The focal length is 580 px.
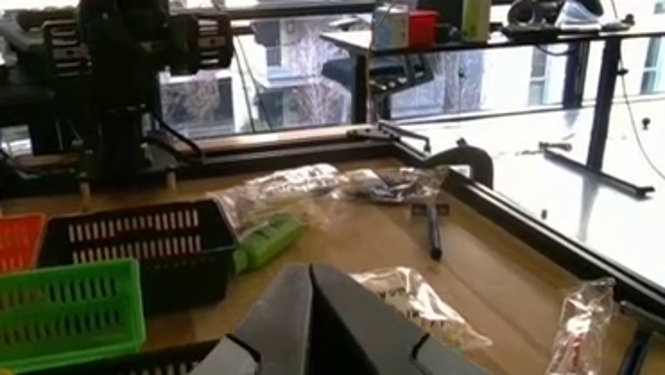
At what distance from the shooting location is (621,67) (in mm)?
3200

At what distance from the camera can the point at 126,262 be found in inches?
15.85

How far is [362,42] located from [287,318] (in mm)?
2711

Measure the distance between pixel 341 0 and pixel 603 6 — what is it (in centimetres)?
147.9

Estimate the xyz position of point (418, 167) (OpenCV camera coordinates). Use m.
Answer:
(0.105, -0.025, 0.748)

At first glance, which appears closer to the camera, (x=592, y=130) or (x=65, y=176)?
(x=65, y=176)

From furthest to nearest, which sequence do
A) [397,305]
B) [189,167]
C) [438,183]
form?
[189,167] > [438,183] > [397,305]

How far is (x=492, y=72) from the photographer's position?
4.109 m

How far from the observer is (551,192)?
3.129 metres

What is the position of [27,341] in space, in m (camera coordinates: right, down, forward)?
(-0.217, 0.110, 0.390)

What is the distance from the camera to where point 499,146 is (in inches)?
147.51

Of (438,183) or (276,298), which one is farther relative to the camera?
(438,183)

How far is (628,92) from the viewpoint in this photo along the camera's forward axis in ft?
15.034

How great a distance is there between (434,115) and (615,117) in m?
1.210

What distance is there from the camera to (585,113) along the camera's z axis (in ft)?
14.072

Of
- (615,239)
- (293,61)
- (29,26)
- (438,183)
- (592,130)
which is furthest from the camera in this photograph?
(293,61)

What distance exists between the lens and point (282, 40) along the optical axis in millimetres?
3612

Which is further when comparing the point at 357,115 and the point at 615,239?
the point at 357,115

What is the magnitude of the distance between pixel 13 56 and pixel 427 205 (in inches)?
38.49

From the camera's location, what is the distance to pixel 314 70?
372.9 cm

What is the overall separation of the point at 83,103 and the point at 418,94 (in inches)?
135.71

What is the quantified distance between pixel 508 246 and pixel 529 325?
133 mm

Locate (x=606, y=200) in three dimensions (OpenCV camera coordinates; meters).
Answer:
(1.329, 0.061, 3.018)
